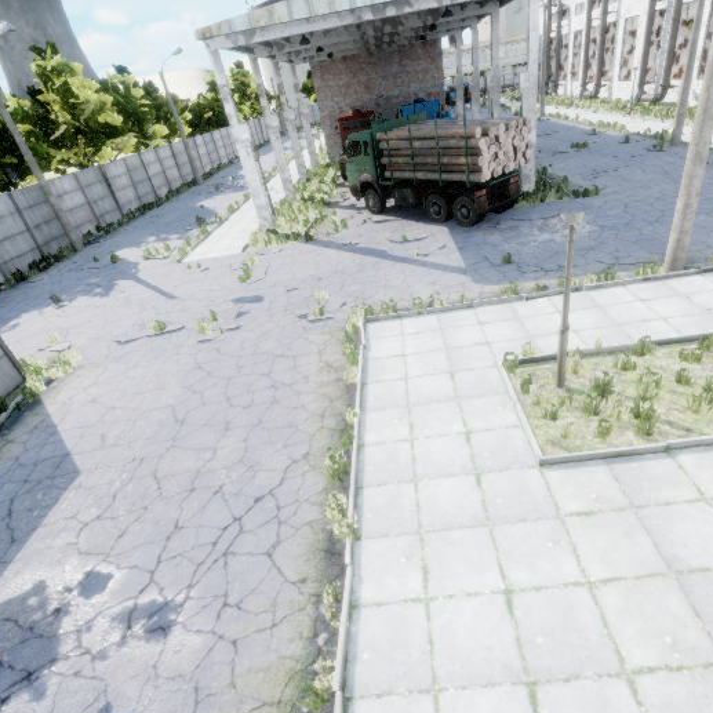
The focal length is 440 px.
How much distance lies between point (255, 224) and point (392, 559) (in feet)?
74.7

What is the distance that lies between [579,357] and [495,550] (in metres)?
4.70

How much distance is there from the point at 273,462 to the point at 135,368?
6533mm

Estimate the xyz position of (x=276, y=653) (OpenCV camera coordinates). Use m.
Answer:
(-0.95, 3.59, 5.27)

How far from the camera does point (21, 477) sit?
30.6 ft

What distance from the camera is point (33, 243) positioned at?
25503 mm

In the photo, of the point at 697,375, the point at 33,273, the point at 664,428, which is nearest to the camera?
the point at 664,428

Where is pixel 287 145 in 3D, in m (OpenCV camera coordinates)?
(-9.61, -30.04, 65.31)

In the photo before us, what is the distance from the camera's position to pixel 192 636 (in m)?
5.69

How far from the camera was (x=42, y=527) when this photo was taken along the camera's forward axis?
798 centimetres

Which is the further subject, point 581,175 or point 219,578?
point 581,175

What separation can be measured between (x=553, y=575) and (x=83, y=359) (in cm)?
1389

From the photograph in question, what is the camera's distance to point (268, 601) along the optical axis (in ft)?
19.2

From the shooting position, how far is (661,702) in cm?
404

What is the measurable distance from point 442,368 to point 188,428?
5657 millimetres

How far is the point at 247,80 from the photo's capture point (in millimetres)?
76090

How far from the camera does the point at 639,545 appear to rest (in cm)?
541

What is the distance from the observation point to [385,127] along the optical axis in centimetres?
1886

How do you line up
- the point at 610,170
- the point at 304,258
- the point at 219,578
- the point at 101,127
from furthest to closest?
the point at 101,127
the point at 610,170
the point at 304,258
the point at 219,578

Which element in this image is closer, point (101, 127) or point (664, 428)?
point (664, 428)

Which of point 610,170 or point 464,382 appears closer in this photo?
point 464,382

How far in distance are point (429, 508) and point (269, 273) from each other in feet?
42.9

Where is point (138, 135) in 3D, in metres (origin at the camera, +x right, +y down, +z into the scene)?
(-20.45, -20.79, 44.27)
